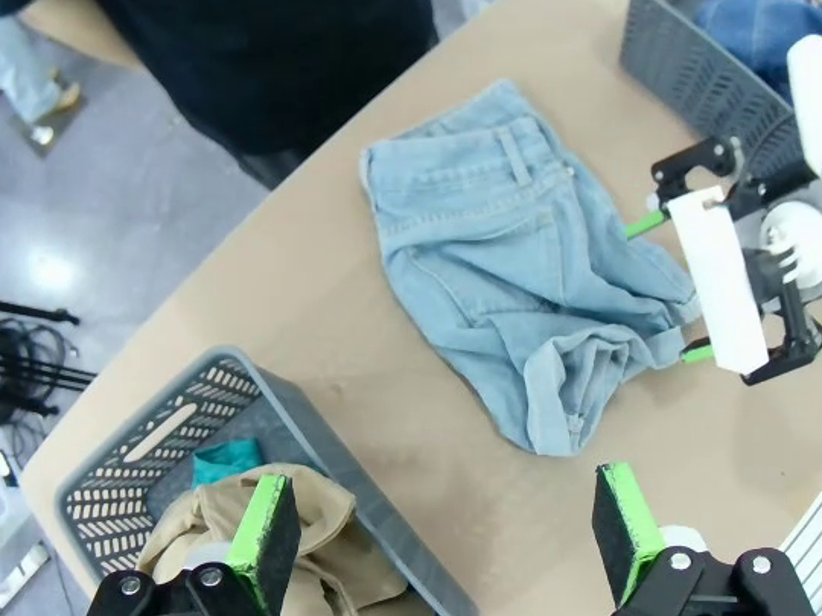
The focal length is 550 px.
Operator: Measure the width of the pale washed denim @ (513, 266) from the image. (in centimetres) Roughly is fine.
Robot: I'd put it at 28 centimetres.
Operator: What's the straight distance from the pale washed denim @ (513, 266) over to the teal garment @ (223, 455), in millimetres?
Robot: Close to 301 millimetres.
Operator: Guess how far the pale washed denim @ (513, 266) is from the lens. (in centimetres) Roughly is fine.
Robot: 44 centimetres or so.
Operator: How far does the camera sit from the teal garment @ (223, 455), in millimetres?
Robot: I'd estimate 458 millimetres.
